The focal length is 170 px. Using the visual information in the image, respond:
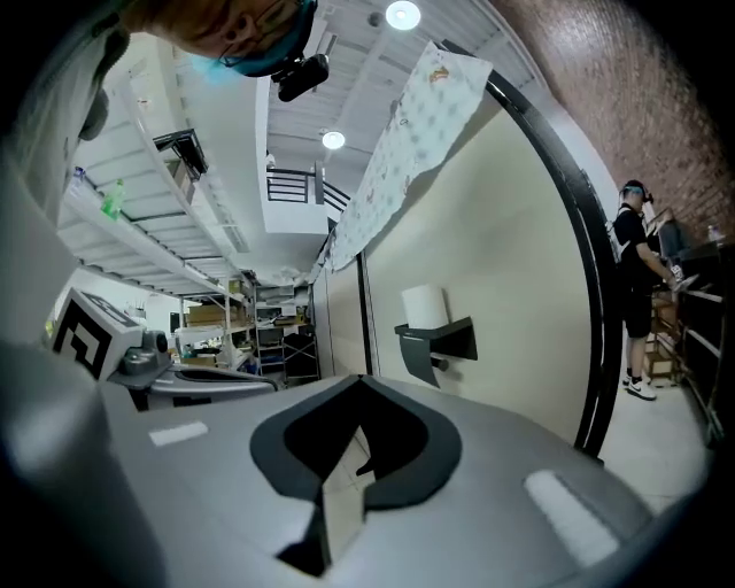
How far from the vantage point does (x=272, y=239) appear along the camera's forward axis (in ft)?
8.73

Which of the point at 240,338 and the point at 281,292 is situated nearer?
the point at 240,338

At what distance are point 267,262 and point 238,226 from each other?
1.10 meters

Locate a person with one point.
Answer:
(637, 287)

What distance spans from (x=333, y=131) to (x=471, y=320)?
505.1cm

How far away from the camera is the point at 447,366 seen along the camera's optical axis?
326 mm

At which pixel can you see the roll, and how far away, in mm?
[425, 307], 367 mm

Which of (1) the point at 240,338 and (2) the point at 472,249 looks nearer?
(2) the point at 472,249

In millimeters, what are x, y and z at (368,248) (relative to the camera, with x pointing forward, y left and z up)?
(932, -24, 222)

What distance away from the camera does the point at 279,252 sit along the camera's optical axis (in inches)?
119.82

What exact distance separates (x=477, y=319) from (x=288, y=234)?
9.297 ft

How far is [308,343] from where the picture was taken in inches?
96.81

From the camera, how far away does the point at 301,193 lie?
2.94m

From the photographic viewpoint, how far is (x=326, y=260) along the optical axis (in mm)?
1620

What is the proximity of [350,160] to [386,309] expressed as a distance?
15.761 feet

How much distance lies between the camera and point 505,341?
0.25 meters

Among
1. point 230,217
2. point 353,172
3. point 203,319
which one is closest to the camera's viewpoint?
point 203,319

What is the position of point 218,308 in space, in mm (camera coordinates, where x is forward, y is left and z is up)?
(1580, 1592, -210)

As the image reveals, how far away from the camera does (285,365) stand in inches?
89.76
